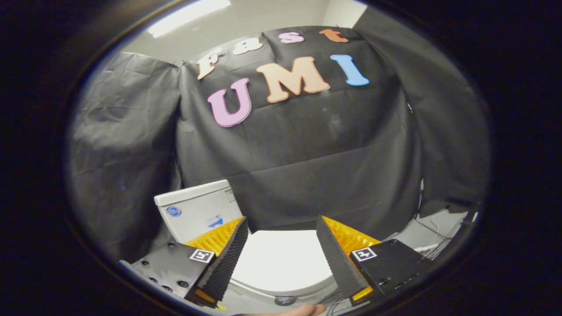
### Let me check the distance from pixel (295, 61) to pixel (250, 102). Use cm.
38.6 cm

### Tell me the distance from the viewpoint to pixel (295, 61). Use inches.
24.2 in

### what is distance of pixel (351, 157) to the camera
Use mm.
686 mm

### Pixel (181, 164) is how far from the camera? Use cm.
77.2 cm

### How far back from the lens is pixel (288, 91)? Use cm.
66.1 cm

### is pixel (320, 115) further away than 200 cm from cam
No

